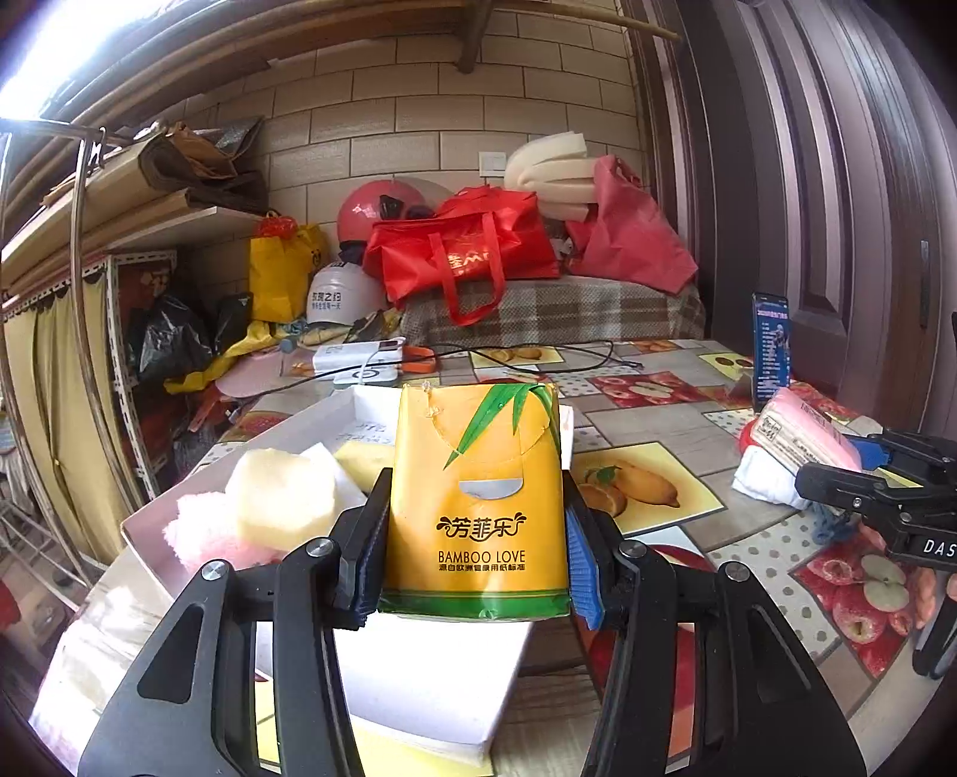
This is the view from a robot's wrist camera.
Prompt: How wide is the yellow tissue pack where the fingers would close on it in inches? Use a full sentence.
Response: The span of the yellow tissue pack from edge to edge is 1.8in.

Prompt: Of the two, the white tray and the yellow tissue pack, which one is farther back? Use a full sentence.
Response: Ranking the white tray and the yellow tissue pack by depth, the farther comes out as the white tray.

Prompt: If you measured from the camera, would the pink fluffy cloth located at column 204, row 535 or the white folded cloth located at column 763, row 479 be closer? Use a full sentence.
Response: From the camera's viewpoint, the closer of the pink fluffy cloth located at column 204, row 535 and the white folded cloth located at column 763, row 479 is the pink fluffy cloth.

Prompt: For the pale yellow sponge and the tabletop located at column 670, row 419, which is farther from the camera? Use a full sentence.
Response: Of the pale yellow sponge and the tabletop, the camera is farther from the tabletop.

